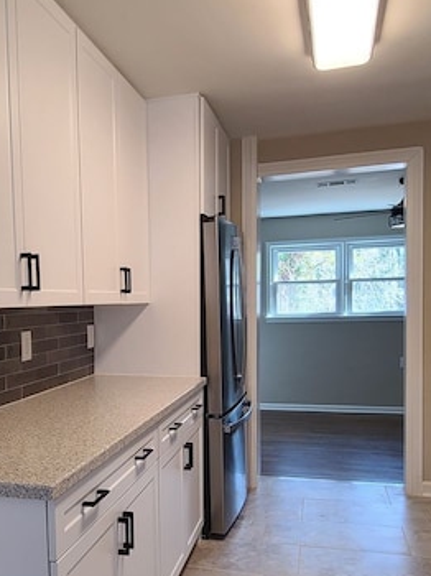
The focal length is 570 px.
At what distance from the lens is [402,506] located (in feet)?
12.3

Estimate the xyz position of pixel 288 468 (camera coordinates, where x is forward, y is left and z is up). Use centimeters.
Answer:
(463, -57, -148)

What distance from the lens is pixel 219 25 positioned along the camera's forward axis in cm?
243

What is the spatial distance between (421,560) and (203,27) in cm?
273

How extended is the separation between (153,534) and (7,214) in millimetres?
1286

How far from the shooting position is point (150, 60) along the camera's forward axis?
272cm

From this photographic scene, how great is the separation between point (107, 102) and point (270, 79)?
0.89 m

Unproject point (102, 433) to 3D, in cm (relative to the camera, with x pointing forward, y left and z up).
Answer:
(174, 36, -47)

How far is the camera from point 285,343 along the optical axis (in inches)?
284

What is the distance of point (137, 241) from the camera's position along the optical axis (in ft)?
9.80

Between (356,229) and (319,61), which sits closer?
(319,61)

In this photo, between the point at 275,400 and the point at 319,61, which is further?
the point at 275,400

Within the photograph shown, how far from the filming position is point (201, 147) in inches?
126

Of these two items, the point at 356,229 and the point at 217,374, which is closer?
the point at 217,374

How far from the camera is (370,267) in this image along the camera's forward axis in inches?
283

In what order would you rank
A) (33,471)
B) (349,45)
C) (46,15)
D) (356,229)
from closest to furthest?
(33,471)
(46,15)
(349,45)
(356,229)

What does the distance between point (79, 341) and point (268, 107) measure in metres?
1.74

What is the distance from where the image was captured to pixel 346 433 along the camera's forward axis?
5.89m

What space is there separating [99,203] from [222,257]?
0.85 meters

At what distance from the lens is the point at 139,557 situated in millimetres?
1894

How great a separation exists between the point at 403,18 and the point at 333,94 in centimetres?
83

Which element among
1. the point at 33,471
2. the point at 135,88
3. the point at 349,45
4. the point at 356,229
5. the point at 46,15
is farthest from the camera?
the point at 356,229

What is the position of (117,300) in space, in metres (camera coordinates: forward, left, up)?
(2.67, 0.47, -0.07)
